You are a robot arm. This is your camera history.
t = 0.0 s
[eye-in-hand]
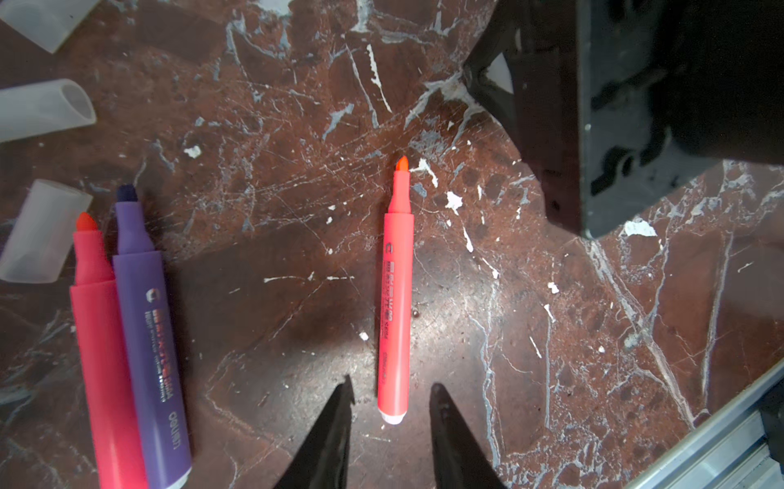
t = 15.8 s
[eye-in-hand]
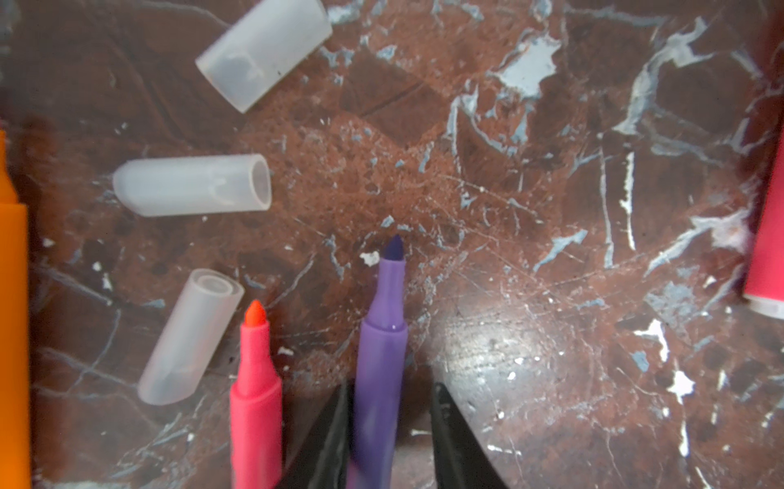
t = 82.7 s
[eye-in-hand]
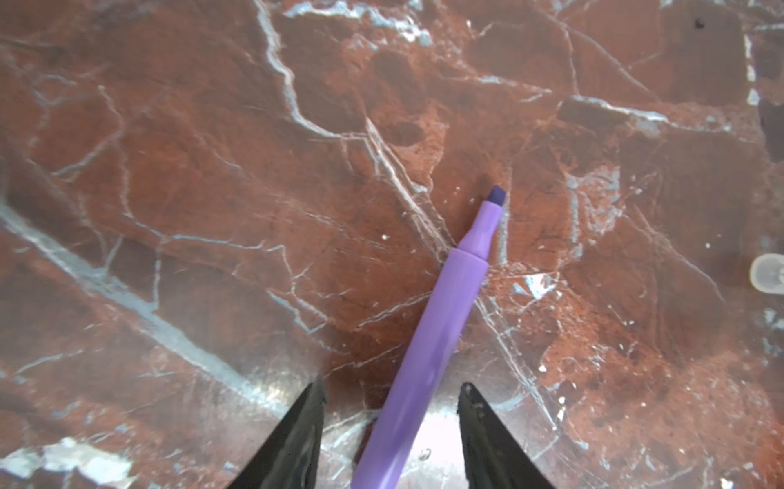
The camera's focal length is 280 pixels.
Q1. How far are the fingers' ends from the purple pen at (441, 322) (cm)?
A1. Approx. 3.1 centimeters

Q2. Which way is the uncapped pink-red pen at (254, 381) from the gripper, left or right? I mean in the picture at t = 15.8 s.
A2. Left

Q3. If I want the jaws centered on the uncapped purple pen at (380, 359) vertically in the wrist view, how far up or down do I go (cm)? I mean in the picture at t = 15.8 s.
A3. Up by 2.1 centimeters

